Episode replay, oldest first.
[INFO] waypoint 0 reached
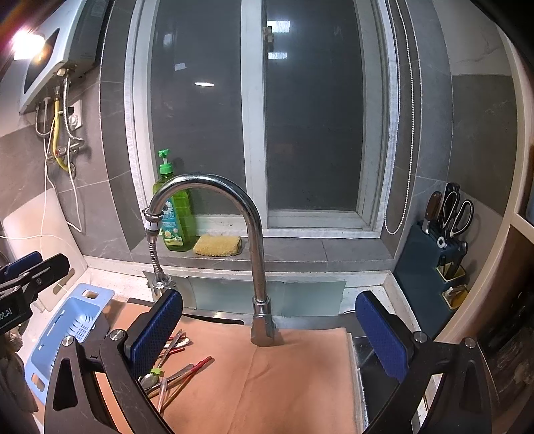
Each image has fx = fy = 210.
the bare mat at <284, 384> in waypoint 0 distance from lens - 28.0cm.
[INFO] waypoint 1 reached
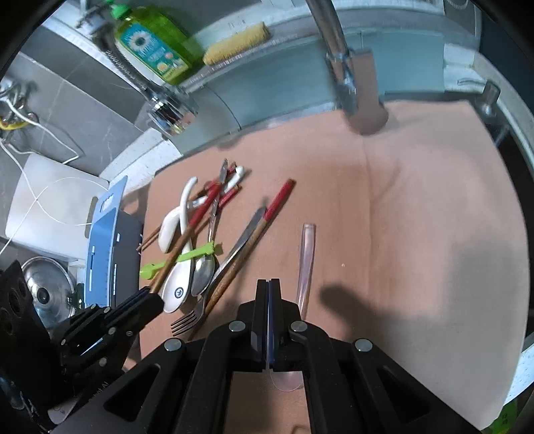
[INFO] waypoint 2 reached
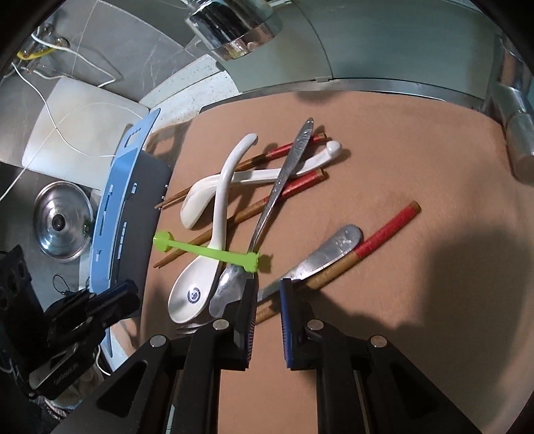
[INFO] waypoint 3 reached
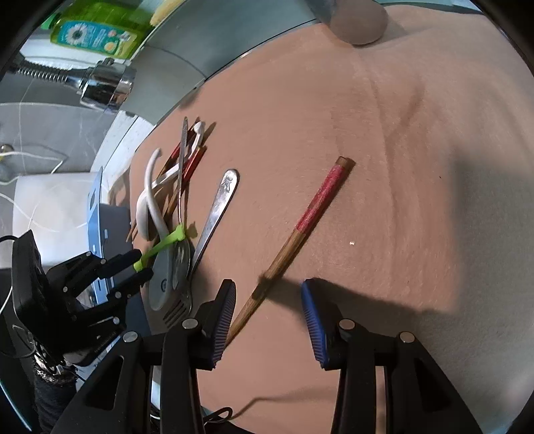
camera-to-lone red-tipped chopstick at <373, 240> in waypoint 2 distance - 10.4cm.
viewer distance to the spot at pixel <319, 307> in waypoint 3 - 9.0cm.
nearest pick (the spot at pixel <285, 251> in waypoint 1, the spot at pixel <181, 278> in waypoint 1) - The spot at pixel <285, 251> in waypoint 1.
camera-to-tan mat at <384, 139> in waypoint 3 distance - 9.1cm.
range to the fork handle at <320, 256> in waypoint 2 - 12.4cm.
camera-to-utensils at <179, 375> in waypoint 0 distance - 28.3cm.
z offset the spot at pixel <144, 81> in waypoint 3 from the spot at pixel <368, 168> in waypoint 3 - 8.4cm.
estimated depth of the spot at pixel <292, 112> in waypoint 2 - 15.6cm.
